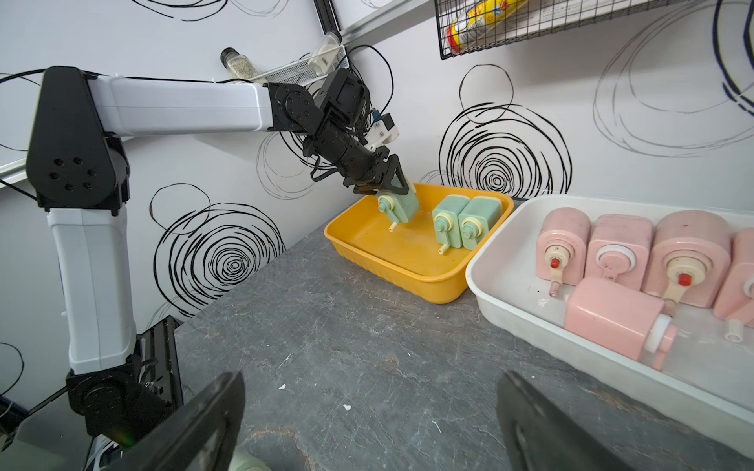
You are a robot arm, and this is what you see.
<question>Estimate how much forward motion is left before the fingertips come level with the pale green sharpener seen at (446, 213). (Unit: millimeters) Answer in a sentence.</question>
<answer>The forward offset of the pale green sharpener seen at (446, 213) from the gripper's fingertips along the gripper's axis is 388 mm.</answer>
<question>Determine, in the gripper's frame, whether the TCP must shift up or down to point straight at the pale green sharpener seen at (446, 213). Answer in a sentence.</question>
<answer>For pointing at the pale green sharpener seen at (446, 213), the required vertical shift in the end effector's frame is down.</answer>
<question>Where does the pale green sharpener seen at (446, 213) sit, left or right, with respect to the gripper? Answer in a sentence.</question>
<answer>In the photo, the pale green sharpener seen at (446, 213) is found to the right of the gripper.</answer>
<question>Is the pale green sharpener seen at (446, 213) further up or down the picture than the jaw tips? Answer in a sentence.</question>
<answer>In the picture, the pale green sharpener seen at (446, 213) appears further up.</answer>
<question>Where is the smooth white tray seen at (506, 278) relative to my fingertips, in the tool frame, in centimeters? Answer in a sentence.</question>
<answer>The TCP reaches the smooth white tray seen at (506, 278) after a tool-frame translation of 21.3 cm right, 15.4 cm down and 27.9 cm forward.</answer>
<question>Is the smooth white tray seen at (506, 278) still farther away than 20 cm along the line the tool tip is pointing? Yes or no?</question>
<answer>Yes</answer>
